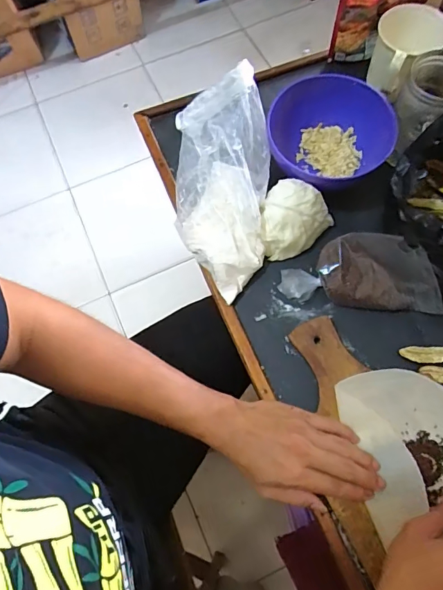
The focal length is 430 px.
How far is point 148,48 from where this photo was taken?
1.497m

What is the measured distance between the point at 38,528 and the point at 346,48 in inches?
26.12

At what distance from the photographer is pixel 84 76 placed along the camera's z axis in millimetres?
1496

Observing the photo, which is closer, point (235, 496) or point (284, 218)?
point (284, 218)

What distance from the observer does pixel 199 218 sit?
20.63 inches

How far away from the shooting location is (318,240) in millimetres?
539

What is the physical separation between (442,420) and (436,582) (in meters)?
0.160

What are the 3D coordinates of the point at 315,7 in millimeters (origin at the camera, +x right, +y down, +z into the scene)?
(315, -964, 1442)

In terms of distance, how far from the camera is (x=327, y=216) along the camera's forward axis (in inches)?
20.49

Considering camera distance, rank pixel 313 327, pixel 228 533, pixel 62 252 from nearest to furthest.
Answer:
pixel 313 327 → pixel 228 533 → pixel 62 252

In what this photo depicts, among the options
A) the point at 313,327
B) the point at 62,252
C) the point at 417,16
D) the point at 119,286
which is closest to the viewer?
the point at 313,327

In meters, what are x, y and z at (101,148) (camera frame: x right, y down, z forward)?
(-0.397, -0.485, 1.421)

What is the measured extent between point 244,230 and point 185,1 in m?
1.401

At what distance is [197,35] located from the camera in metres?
1.490

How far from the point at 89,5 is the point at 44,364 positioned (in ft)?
4.523

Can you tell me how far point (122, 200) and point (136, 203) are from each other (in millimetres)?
43

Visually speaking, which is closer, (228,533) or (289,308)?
(289,308)

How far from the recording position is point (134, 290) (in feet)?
4.004

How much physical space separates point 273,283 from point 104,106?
1212 millimetres

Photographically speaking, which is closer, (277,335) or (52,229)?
(277,335)

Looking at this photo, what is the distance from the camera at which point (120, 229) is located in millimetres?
1351

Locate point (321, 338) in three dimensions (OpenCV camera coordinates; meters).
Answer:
(0.114, 0.050, 0.485)

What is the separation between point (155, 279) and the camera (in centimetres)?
122.3
